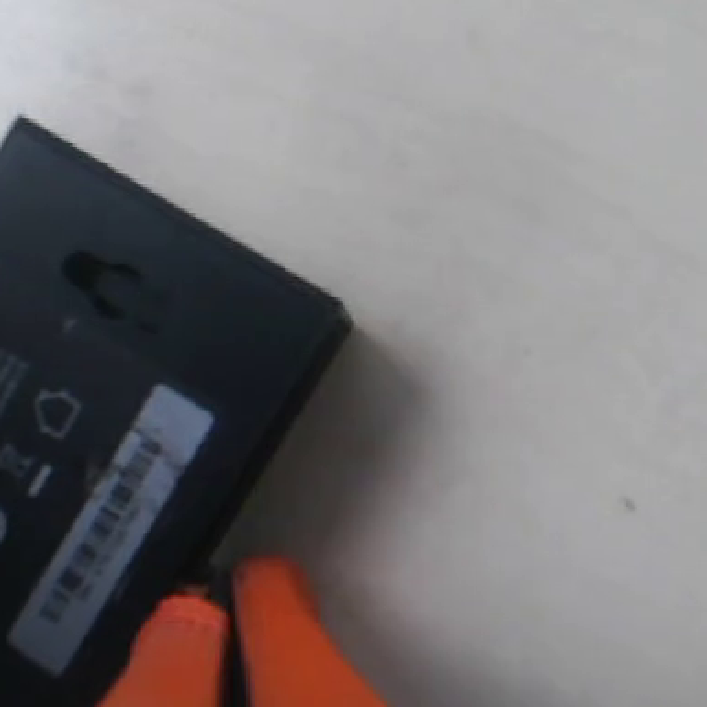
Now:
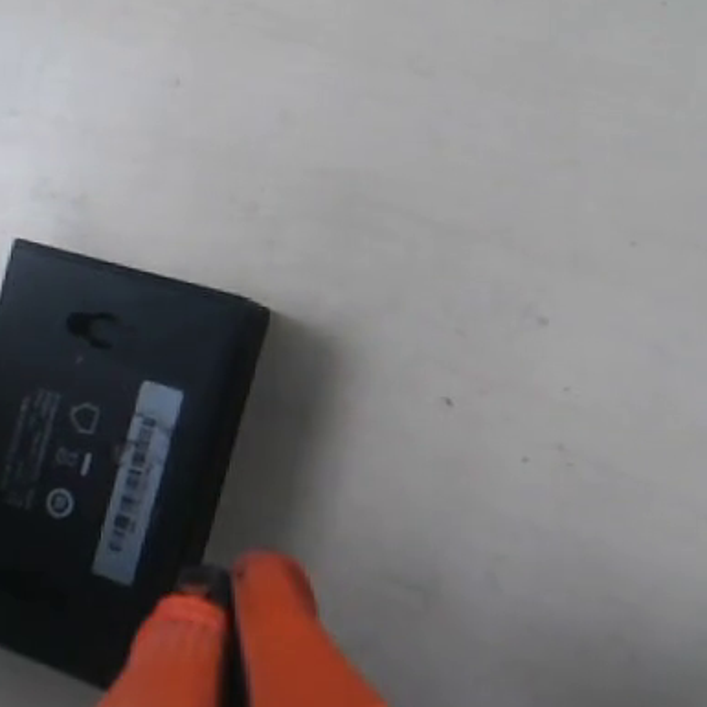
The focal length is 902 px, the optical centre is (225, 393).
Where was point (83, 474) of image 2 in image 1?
[31, 494]
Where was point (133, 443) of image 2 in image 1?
[118, 470]
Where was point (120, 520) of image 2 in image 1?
[69, 577]
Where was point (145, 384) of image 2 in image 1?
[160, 389]
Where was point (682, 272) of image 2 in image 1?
out of view
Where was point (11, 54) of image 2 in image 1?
out of view
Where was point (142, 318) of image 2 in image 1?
[179, 288]
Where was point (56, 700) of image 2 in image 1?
out of view
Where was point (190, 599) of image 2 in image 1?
on the gripper
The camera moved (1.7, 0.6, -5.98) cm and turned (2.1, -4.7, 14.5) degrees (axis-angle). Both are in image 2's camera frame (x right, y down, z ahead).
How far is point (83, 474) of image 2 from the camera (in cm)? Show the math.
Same point in image 1: (31, 494)
Lens distortion: small
Corrected for the turn = (31, 494) rotated by (-2.1, 4.7, -14.5) degrees = (141, 562)
Disparity in y = 562 - 474 = 88 px
Pixels from centre = 562 - 393 = 169 px
Depth = (focal length * move down - pixels from centre * move ahead) / disparity = (902 * 0.6 - 169 * (-5.98)) / 88 = (541.2 - (-1010.62)) / 88 = 1551.82 / 88 = 17.6 cm
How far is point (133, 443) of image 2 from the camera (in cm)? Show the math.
Same point in image 1: (118, 470)
Lens distortion: small
Corrected for the turn = (118, 470) rotated by (-2.1, 4.7, -14.5) degrees = (218, 518)
Disparity in x = 218 - 133 = 85 px
Pixels from centre = 218 - 225 = -7 px
Depth = (focal length * move right - pixels from centre * move ahead) / disparity = (902 * 1.7 - (-7) * (-5.98)) / 85 = (1533.4 - 41.86) / 85 = 1491.54 / 85 = 17.5 cm
